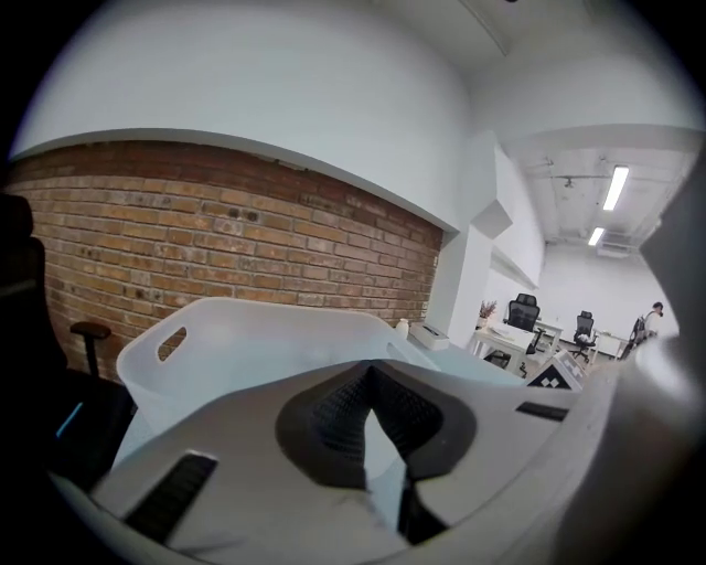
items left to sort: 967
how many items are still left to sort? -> there are 967 items left to sort.
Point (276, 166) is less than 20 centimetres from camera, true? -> no
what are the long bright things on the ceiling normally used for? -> lighting up the room
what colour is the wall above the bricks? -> it's white.
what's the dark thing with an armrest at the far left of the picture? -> it's a black office chair.
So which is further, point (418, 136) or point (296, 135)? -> point (418, 136)
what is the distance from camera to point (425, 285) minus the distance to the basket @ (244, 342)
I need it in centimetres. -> about 72.0 centimetres
